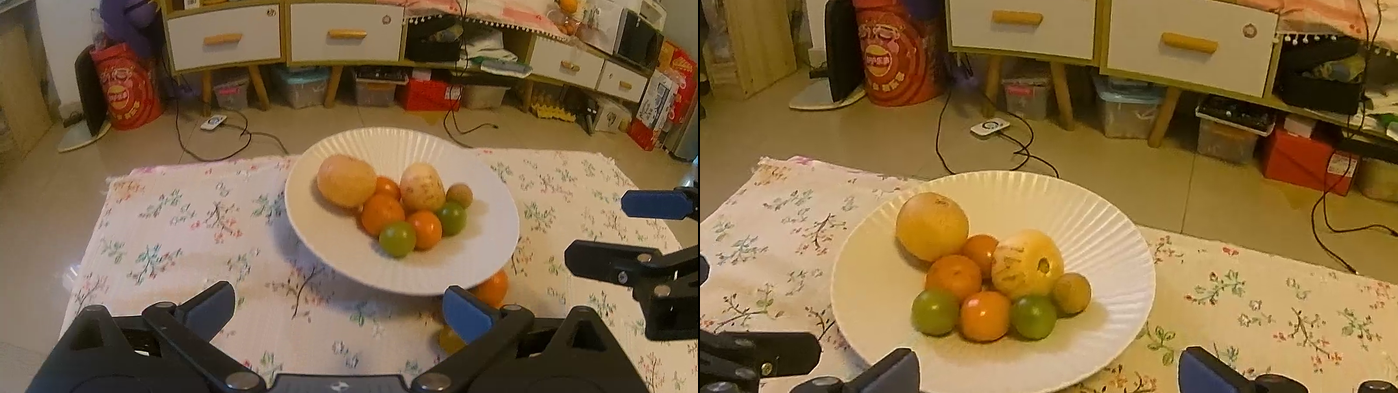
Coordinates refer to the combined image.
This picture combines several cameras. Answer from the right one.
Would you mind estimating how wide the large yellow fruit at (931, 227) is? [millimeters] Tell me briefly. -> Looks like 52 millimeters.
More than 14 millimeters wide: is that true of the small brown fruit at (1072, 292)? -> Yes
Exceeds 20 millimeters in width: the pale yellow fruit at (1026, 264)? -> Yes
